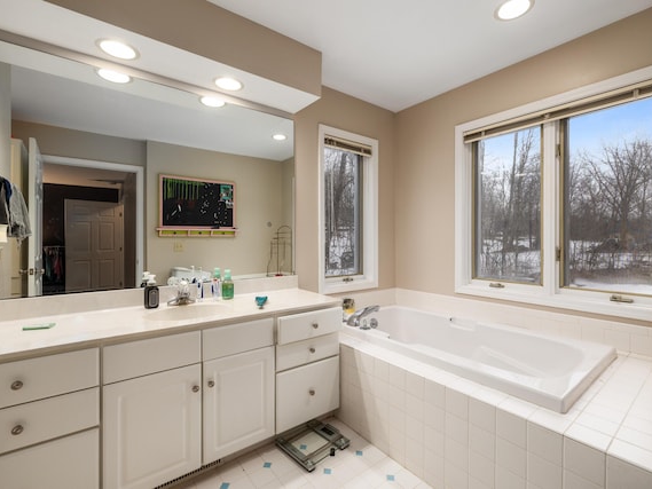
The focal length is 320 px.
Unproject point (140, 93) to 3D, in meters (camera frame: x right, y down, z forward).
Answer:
(-1.06, -0.86, 1.80)

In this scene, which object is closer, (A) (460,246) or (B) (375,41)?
(B) (375,41)

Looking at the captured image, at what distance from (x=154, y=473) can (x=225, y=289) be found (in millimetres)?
979

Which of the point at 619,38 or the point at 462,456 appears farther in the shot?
the point at 619,38

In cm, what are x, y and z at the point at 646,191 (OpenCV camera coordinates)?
(187, -31, 185)

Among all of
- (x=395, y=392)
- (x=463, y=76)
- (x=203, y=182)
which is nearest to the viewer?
(x=395, y=392)

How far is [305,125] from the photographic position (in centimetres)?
247

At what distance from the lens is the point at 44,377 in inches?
45.3

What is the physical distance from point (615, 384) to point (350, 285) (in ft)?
5.81

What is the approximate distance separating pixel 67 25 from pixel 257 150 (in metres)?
1.12

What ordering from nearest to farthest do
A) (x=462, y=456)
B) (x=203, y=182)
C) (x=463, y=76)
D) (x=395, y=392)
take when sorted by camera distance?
(x=462, y=456) < (x=395, y=392) < (x=203, y=182) < (x=463, y=76)

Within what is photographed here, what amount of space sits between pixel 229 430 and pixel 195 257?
1023 mm

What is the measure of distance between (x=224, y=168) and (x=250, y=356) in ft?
4.02

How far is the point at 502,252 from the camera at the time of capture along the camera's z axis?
97.9 inches

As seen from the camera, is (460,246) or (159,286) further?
(460,246)

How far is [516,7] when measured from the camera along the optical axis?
1.71m

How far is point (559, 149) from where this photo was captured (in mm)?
2135

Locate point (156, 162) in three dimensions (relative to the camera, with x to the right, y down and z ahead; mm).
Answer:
(-1020, -495, 1900)

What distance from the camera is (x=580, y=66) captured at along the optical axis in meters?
1.97

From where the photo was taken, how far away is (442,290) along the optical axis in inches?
109

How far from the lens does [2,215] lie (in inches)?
52.4

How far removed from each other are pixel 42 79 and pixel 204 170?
2.79 ft

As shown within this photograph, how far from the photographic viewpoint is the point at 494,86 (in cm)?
239
